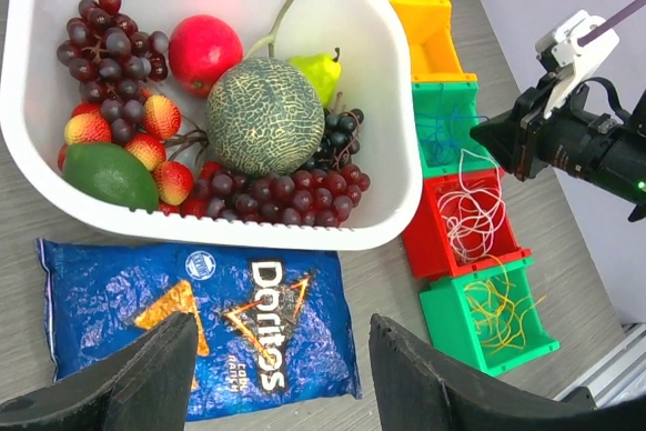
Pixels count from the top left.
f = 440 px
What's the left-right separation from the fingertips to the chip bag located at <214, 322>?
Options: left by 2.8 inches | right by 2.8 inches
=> left by 2.8 inches
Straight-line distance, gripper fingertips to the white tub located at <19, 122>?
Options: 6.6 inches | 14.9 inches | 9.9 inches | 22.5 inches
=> 9.9 inches
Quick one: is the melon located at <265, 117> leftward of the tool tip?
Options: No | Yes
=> Yes
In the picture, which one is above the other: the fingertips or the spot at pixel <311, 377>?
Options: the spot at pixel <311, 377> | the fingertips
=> the fingertips
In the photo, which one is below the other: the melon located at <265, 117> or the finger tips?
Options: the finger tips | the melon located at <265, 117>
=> the finger tips
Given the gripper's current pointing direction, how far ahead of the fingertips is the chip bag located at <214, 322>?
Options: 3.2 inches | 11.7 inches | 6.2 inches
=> 6.2 inches
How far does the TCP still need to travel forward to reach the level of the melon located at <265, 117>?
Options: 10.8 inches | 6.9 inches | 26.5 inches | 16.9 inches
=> 10.8 inches
